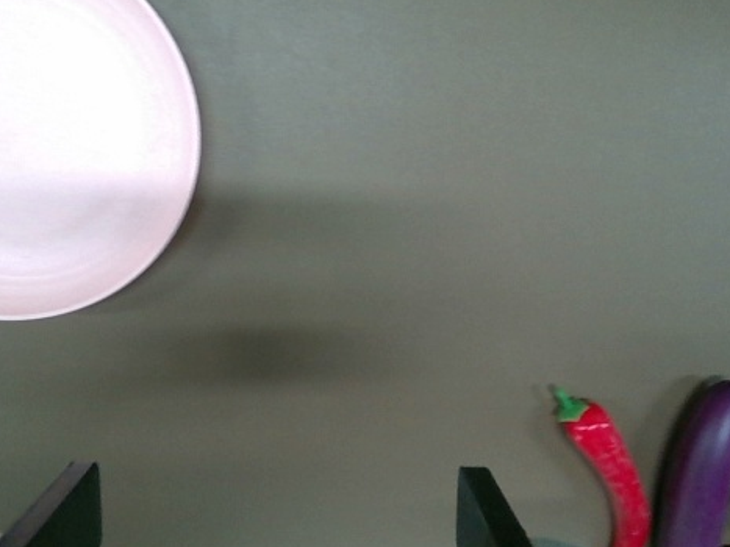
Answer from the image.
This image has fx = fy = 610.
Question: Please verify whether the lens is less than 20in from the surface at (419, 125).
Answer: yep

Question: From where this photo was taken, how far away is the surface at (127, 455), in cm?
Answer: approx. 36.5cm

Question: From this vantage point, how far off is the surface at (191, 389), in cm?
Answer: approx. 36.4cm

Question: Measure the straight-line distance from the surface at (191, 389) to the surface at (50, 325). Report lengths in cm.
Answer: approx. 9.0cm

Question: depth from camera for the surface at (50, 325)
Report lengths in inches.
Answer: approx. 13.2in

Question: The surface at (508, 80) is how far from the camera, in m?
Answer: approx. 0.362m

